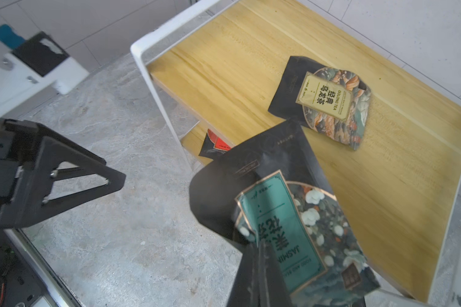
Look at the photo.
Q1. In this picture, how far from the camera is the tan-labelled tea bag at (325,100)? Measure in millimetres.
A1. 199 mm

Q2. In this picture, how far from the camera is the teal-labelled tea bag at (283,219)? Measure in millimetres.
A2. 99 mm

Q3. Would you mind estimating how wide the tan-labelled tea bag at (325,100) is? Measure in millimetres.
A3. 89 mm

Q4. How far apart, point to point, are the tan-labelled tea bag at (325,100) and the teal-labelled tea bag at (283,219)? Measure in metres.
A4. 0.133 m

